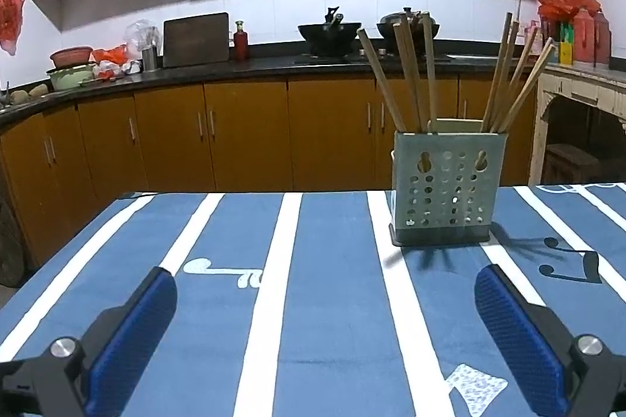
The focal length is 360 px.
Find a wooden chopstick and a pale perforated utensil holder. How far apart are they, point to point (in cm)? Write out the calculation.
Wooden chopstick: pixel (362, 36), depth ≈ 32.9 cm
Pale perforated utensil holder: pixel (447, 172), depth ≈ 39.6 cm
Difference across the image ≈ 16.6 cm
Depth difference = 39.6 - 32.9 = 6.7 cm
Total distance = √(difference across the image² + depth difference²) = √(16.6² + 6.7²) = 17.9 cm
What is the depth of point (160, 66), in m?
2.003
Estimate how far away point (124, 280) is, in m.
0.360
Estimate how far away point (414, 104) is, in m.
0.362
